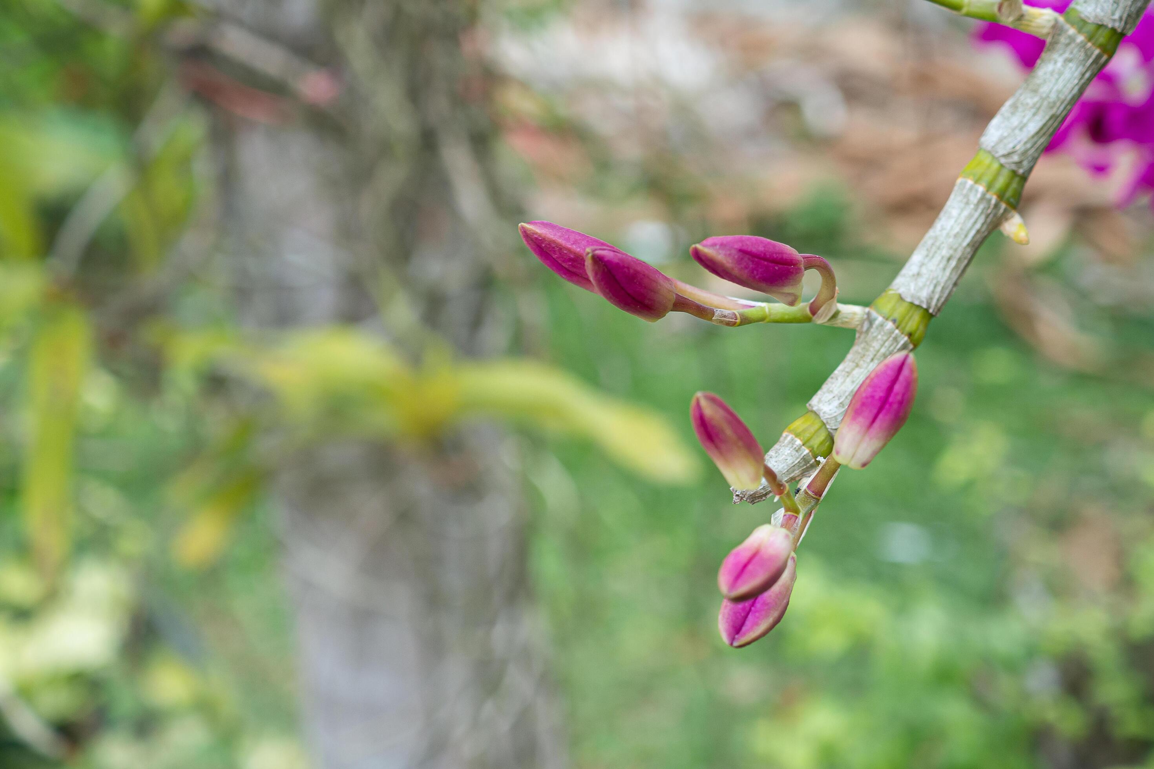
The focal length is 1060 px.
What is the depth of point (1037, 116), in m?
0.188
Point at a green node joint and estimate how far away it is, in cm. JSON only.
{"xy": [995, 178], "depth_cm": 18.8}
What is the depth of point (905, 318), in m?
0.180
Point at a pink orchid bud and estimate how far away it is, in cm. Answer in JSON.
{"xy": [765, 268], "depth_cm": 18.6}
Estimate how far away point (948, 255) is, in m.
0.184
